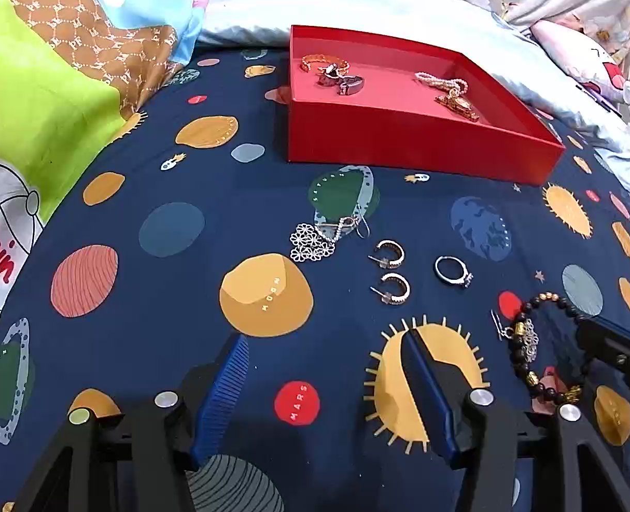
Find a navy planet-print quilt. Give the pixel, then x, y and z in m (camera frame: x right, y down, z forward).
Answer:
[198,205], at (-0.071, -0.031, 0.185)

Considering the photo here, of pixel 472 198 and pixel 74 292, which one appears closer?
pixel 74 292

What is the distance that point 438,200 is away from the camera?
0.209 meters

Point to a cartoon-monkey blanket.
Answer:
[12, 87]

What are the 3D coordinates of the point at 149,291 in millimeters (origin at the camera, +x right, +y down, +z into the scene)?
(-85, 18, 147)

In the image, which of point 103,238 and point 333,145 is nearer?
point 103,238

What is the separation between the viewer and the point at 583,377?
0.451 feet

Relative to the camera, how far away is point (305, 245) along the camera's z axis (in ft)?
0.573

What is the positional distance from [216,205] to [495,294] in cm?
17.8

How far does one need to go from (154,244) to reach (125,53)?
0.248 meters

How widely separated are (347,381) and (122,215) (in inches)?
6.44

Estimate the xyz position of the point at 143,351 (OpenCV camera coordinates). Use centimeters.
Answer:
(-7.9, 4.4, 12.8)

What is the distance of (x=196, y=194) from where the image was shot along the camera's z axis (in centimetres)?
19.0

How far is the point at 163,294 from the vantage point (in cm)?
14.7

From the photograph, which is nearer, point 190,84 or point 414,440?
point 414,440

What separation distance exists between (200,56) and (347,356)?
16.78 inches

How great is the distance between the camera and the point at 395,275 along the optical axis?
16.7cm

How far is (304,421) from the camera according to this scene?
120 millimetres

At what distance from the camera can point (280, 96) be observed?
0.280m
